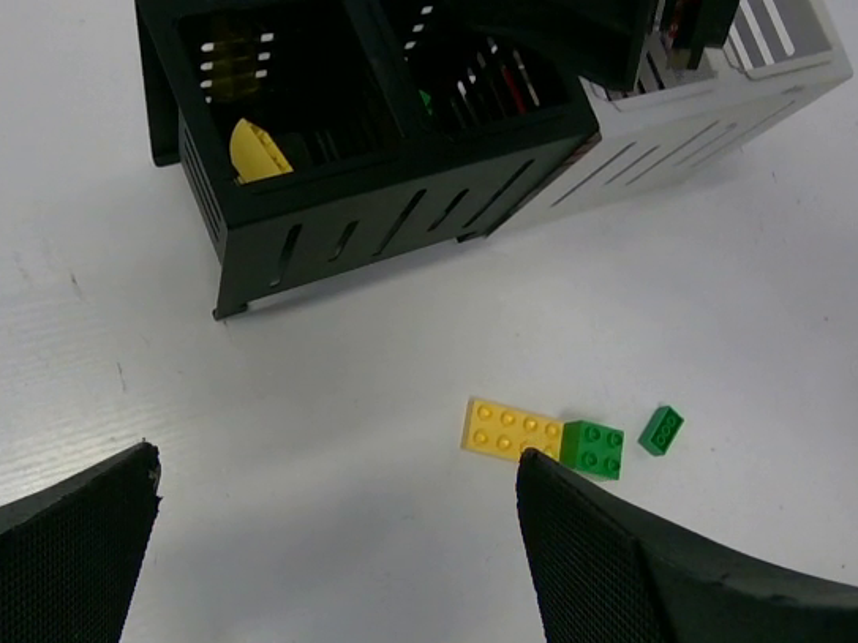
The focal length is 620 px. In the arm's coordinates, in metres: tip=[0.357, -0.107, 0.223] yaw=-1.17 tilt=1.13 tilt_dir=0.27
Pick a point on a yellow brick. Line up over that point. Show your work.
Yellow brick: pixel (511, 428)
Going straight down, the gripper lands at: (256, 496)
Gap right in the picture ≈ 0.157 m
Gap up in the picture ≈ 0.044 m
Picture right, in the arm's axes = (cos(yaw), sin(yaw)) = (cos(-1.17), sin(-1.17)) = (0.390, -0.921)
Picture up, in the arm's axes = (-sin(yaw), cos(yaw)) = (0.921, 0.390)
Move = gap right · picture right + gap up · picture up = 0.157 · (0.390, -0.921) + 0.044 · (0.921, 0.390) = (0.102, -0.127) m
Target = tip + move = (0.357, -0.107) + (0.102, -0.127) = (0.459, -0.234) m
Length of the move = √(0.102² + (-0.127)²) = 0.163 m
Lined up before the move (within 0.02 m)? 0.163 ≥ 0.02, so no
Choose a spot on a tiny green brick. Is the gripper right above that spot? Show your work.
Tiny green brick: pixel (661, 430)
Going straight down, the gripper lands at: (256, 496)
Gap right in the picture ≈ 0.269 m
Gap up in the picture ≈ 0.049 m
Picture right, in the arm's axes = (cos(yaw), sin(yaw)) = (cos(-1.17), sin(-1.17)) = (0.390, -0.921)
Picture up, in the arm's axes = (-sin(yaw), cos(yaw)) = (0.921, 0.390)
Move = gap right · picture right + gap up · picture up = 0.269 · (0.390, -0.921) + 0.049 · (0.921, 0.390) = (0.150, -0.229) m
Target = tip + move = (0.357, -0.107) + (0.150, -0.229) = (0.507, -0.336) m
Length of the move = √(0.150² + (-0.229)²) = 0.274 m
Lined up (within 0.02 m)? 0.274 ≥ 0.02, so no
